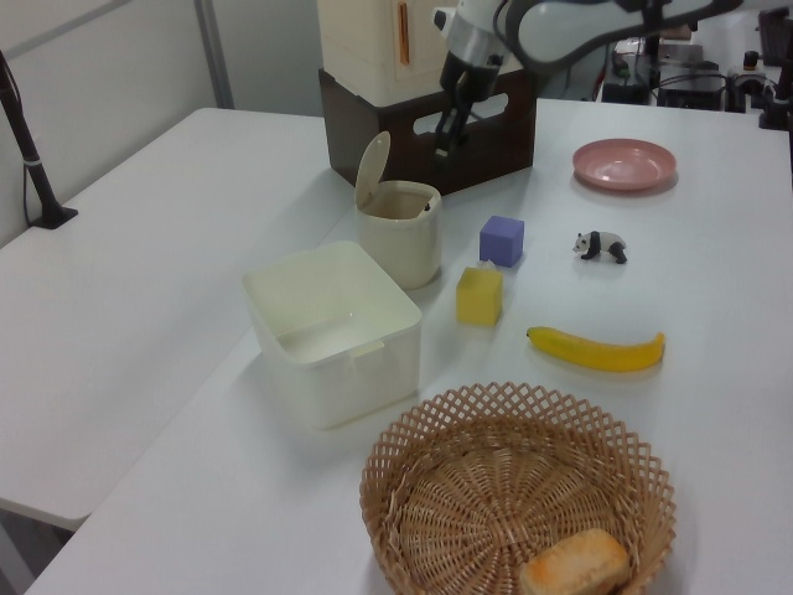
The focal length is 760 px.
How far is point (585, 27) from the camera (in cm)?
83.7
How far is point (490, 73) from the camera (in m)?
1.01
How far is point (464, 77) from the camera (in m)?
1.01
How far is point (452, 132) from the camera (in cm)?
103.7
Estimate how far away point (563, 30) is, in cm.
84.0
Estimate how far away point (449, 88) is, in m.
1.03
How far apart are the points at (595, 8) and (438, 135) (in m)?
0.29
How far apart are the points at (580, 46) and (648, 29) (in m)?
0.07
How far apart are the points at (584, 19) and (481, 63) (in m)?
0.18
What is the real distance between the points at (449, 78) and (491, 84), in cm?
5.8
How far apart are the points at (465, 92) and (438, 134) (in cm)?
6.8
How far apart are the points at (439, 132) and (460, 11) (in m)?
0.16
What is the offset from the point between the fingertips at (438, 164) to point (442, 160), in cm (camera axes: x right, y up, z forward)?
0.6, 0.1, -2.3
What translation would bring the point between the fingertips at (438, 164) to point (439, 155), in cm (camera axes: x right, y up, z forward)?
0.0, 0.8, -2.6
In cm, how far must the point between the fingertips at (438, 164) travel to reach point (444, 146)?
5.9
